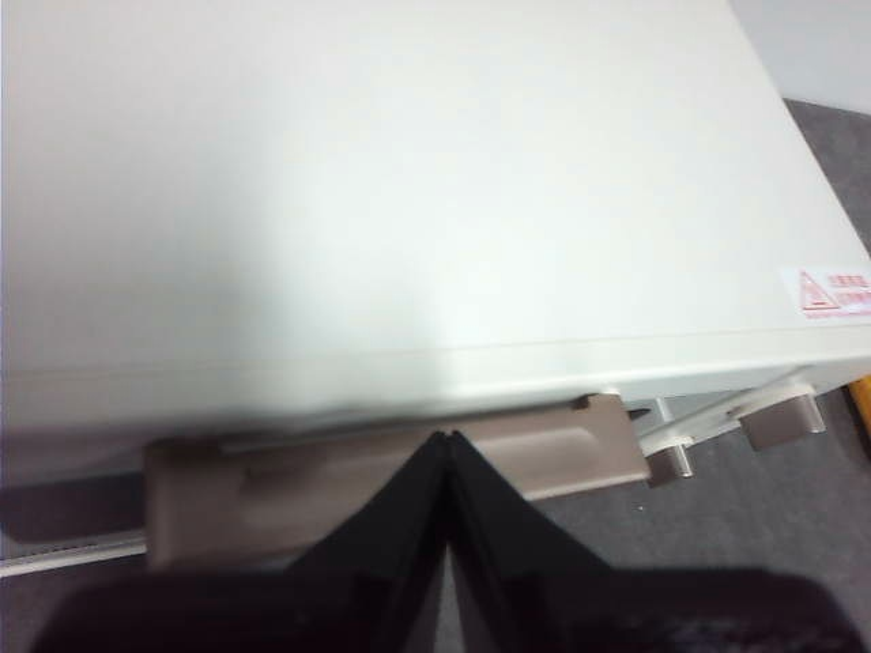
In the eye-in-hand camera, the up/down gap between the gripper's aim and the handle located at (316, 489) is 1.7 centimetres down.
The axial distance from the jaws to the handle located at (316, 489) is 1.9 centimetres.
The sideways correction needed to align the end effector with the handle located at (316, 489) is 3.2 centimetres to the left.
